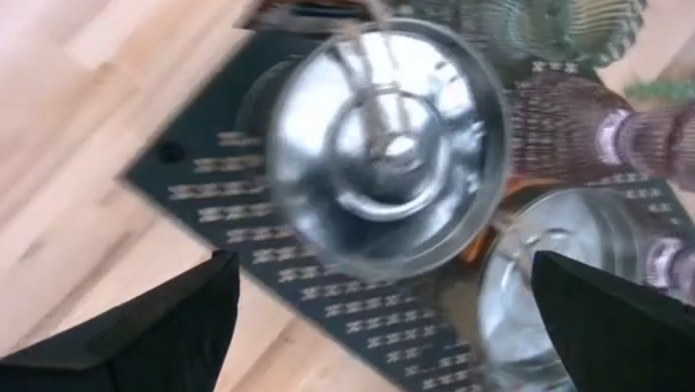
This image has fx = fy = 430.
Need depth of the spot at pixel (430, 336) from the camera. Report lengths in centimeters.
25.0 cm.
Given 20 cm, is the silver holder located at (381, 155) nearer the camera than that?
Yes.
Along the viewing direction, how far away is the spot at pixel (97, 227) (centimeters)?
About 31.0 cm.
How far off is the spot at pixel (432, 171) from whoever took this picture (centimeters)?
Estimated at 13.6 cm.
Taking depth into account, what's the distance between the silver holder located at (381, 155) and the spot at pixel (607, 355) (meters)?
Approximately 0.078 m.
